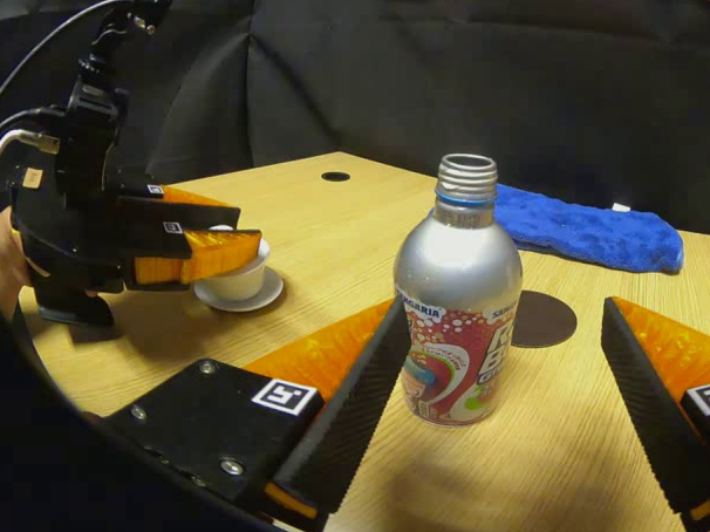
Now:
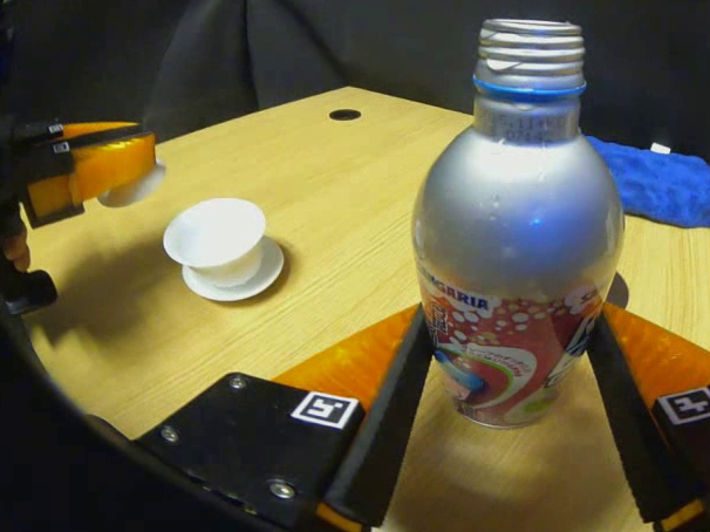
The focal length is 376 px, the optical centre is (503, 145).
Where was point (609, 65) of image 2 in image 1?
[571, 132]
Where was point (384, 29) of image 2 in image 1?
[373, 98]
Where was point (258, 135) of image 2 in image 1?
[257, 187]
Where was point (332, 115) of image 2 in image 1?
[324, 176]
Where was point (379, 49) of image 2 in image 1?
[368, 116]
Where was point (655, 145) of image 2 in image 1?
[615, 205]
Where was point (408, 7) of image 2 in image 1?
[394, 79]
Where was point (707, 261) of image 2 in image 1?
[655, 299]
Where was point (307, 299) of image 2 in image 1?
[302, 316]
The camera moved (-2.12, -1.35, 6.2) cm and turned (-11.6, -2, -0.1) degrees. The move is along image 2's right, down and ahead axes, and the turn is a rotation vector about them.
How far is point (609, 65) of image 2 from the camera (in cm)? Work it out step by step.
Same point in image 1: (571, 132)
Lens distortion: too large to triangulate
Depth by eye: about 45.9 cm
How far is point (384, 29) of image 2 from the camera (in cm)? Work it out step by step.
Same point in image 1: (373, 98)
Lens distortion: too large to triangulate
Depth by eye: about 58.1 cm
